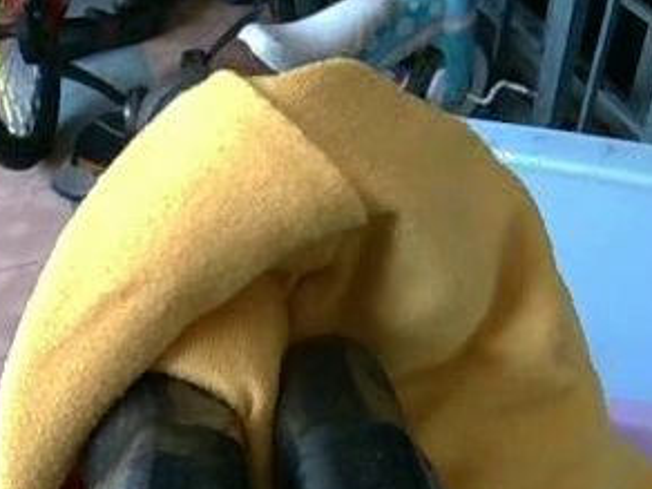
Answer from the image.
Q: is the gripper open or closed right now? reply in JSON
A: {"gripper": "closed"}
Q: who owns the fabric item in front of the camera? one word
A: Unknown
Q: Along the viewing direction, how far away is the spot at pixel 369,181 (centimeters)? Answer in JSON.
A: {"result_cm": 8.7}
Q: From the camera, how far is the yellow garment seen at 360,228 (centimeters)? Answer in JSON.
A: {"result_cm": 8.8}
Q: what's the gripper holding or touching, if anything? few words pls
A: yellow fabric
